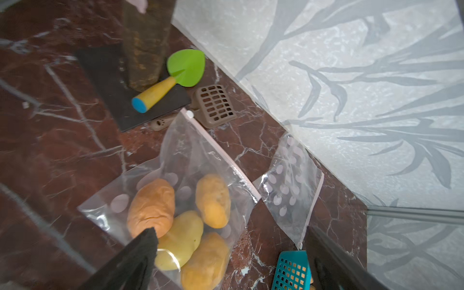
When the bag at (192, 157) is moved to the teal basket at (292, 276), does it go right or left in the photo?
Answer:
right
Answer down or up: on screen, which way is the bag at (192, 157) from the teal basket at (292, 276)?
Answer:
up
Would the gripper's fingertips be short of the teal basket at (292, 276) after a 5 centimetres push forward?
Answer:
yes
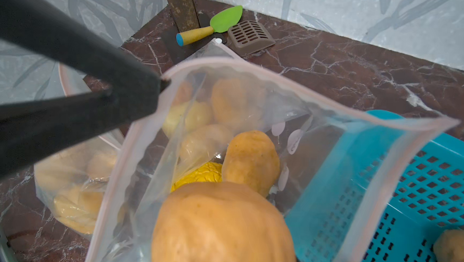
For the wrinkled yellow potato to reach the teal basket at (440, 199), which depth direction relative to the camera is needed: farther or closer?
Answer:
farther
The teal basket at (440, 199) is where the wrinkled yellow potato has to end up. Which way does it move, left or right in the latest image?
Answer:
right
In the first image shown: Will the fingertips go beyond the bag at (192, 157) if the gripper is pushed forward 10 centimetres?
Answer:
no
